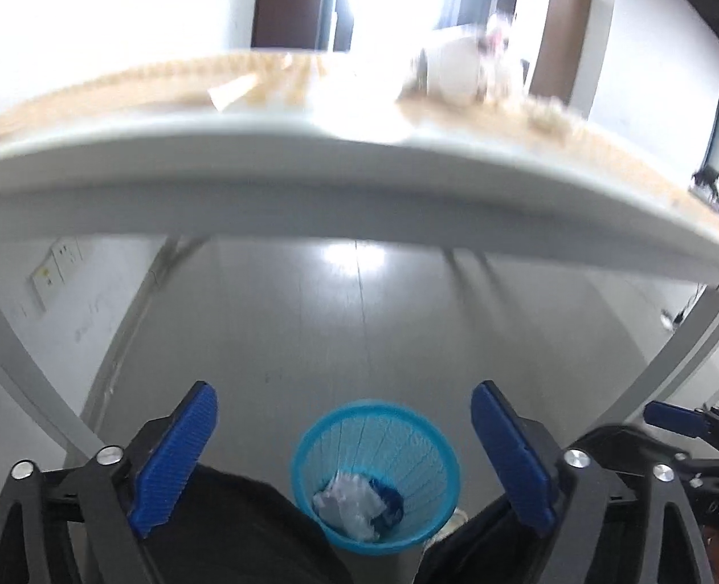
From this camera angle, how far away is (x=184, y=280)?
3.686ft

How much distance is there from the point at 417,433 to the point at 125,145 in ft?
1.994

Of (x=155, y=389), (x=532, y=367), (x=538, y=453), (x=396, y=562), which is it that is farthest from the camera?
(x=532, y=367)

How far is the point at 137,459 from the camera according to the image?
0.066 m

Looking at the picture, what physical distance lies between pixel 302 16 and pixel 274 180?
8.363 feet

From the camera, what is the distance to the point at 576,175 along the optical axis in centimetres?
15.6

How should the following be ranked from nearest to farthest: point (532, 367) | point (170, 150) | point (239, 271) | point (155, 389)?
point (170, 150) < point (155, 389) < point (532, 367) < point (239, 271)

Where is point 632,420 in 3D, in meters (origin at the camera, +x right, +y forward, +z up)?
(0.556, 0.511, -0.255)

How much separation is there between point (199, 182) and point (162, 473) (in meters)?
0.116

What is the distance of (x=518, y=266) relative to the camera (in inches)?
60.88

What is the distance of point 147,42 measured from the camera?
675 millimetres

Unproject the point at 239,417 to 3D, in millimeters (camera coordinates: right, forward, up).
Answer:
(-293, 786, -310)

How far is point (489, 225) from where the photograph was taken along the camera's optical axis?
17.1cm

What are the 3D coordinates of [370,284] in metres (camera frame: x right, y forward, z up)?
(0.040, 1.266, 0.027)

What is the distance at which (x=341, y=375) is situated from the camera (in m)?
0.941

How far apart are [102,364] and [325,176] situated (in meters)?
0.912

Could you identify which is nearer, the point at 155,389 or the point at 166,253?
the point at 155,389

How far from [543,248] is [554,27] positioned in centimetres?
285.9

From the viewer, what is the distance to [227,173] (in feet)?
0.440

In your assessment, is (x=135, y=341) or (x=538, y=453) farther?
(x=135, y=341)

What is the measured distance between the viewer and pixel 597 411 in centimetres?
93.2

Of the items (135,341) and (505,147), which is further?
(135,341)

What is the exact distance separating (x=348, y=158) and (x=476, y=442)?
88.0cm
